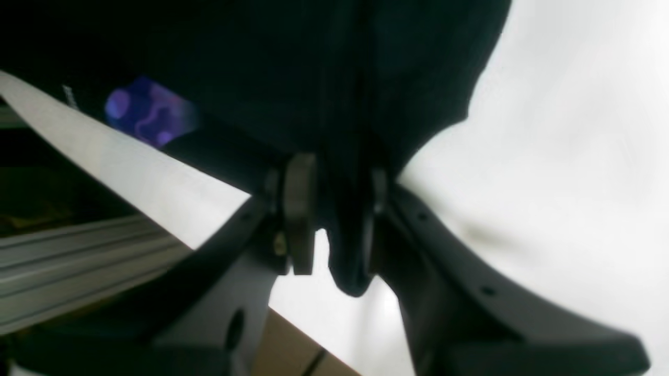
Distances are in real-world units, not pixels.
Measured point to point, the point at (100, 173) and the point at (301, 65) are 25.0cm apart.
From the lens, the point at (473, 238) is about 16.5cm away.
Relative to the camera, the point at (301, 65) sits at a depth of 17.5cm.
The vector from the point at (514, 229) to the point at (473, 238) has a length of 2.1cm.
The point at (100, 173) appears at a camera distance of 28.6cm.
Relative to the camera, the point at (629, 202) sits at a depth of 13.7cm.
